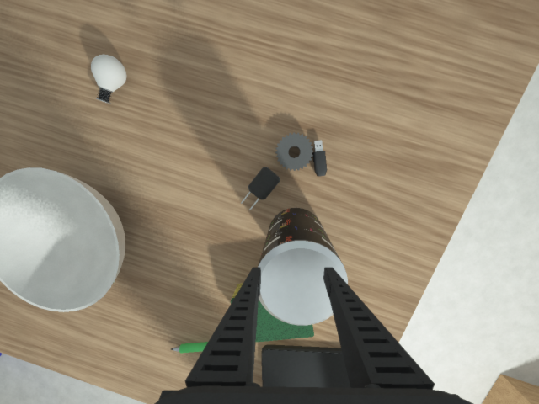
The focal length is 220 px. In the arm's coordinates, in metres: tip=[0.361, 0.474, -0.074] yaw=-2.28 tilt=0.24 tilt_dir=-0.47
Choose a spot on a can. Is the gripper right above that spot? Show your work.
Can: pixel (297, 268)
Going straight down, the gripper lands at: (291, 260)
Offset right in the image ≈ 0.004 m
Offset up in the image ≈ -0.007 m
Image right, in the arm's axes = (cos(yaw), sin(yaw)) = (cos(-2.28), sin(-2.28)) = (-0.651, -0.759)
Image up, in the arm's axes = (-sin(yaw), cos(yaw)) = (0.759, -0.651)
Move = offset right · image right + offset up · image up = 0.004 · (-0.651, -0.759) + (-0.007) · (0.759, -0.651) = (-0.008, 0.002) m
New position = tip + move = (0.361, 0.474) + (-0.008, 0.002) = (0.353, 0.476) m
Distance to move = √((-0.008)² + 0.002²) = 0.008 m
Lined up (within 0.02 m)? 0.008 < 0.02, so yes
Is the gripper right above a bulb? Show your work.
Bulb: pixel (108, 75)
Going straight down, the gripper lands at: (291, 260)
Offset right in the image ≈ -0.190 m
Offset up in the image ≈ 0.157 m
Image right, in the arm's axes = (cos(yaw), sin(yaw)) = (cos(-2.28), sin(-2.28)) = (-0.651, -0.759)
Image up, in the arm's axes = (-sin(yaw), cos(yaw)) = (0.759, -0.651)
Move = offset right · image right + offset up · image up = -0.190 · (-0.651, -0.759) + 0.157 · (0.759, -0.651) = (0.243, 0.042) m
New position = tip + move = (0.361, 0.474) + (0.243, 0.042) = (0.604, 0.516) m
Distance to move = √(0.243² + 0.042²) = 0.247 m
Lined up (within 0.02 m)? 0.247 ≥ 0.02, so no
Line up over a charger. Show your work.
Charger: pixel (263, 184)
Going straight down, the gripper lands at: (291, 260)
Offset right in the image ≈ -0.030 m
Offset up in the image ≈ 0.041 m
Image right, in the arm's axes = (cos(yaw), sin(yaw)) = (cos(-2.28), sin(-2.28)) = (-0.651, -0.759)
Image up, in the arm's axes = (-sin(yaw), cos(yaw)) = (0.759, -0.651)
Move = offset right · image right + offset up · image up = -0.030 · (-0.651, -0.759) + 0.041 · (0.759, -0.651) = (0.051, -0.004) m
New position = tip + move = (0.361, 0.474) + (0.051, -0.004) = (0.412, 0.470) m
Distance to move = √(0.051² + (-0.004)²) = 0.051 m
Lined up to begin with (within 0.02 m)? 0.051 ≥ 0.02, so no
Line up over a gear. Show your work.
Gear: pixel (298, 143)
Going straight down, the gripper lands at: (291, 260)
Offset right in the image ≈ 0.009 m
Offset up in the image ≈ 0.085 m
Image right, in the arm's axes = (cos(yaw), sin(yaw)) = (cos(-2.28), sin(-2.28)) = (-0.651, -0.759)
Image up, in the arm's axes = (-sin(yaw), cos(yaw)) = (0.759, -0.651)
Move = offset right · image right + offset up · image up = 0.009 · (-0.651, -0.759) + 0.085 · (0.759, -0.651) = (0.059, -0.062) m
New position = tip + move = (0.361, 0.474) + (0.059, -0.062) = (0.420, 0.412) m
Distance to move = √(0.059² + (-0.062)²) = 0.086 m
Lined up to begin with (within 0.02 m)? 0.086 ≥ 0.02, so no
